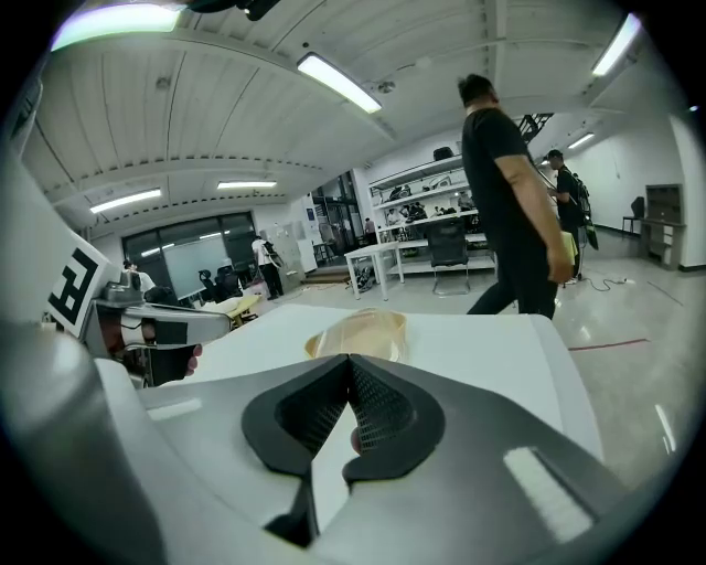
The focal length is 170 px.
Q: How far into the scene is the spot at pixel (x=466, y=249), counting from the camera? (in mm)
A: 1813
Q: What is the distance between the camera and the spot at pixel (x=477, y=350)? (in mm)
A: 213
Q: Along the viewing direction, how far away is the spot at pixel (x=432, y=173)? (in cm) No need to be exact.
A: 257
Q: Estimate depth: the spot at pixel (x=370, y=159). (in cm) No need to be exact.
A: 332
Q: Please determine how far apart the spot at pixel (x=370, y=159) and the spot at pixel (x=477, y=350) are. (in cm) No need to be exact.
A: 415
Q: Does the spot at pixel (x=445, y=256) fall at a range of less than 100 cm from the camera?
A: No
